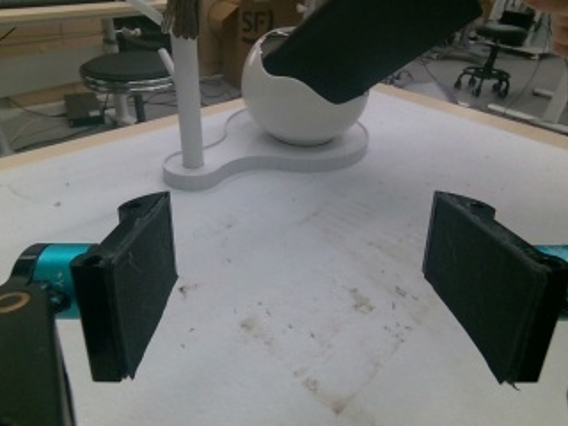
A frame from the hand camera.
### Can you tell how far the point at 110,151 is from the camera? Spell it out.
Forty-one centimetres

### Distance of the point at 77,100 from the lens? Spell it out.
Two hundred twelve centimetres

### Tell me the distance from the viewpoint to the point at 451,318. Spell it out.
Twenty-five centimetres

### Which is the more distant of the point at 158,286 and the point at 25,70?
The point at 25,70

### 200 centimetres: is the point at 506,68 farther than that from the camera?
Yes

